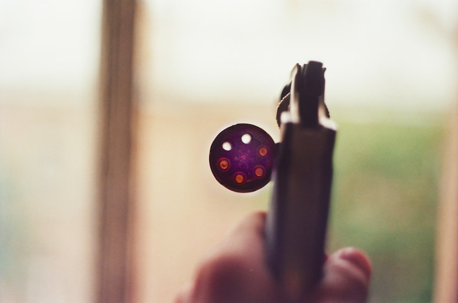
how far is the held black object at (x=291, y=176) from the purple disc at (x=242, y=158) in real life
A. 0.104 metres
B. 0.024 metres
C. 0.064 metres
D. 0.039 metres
D. 0.039 metres

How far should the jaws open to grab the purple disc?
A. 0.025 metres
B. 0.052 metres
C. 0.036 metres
C. 0.036 metres

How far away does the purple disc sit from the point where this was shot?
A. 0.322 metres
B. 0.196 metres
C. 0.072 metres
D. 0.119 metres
A. 0.322 metres

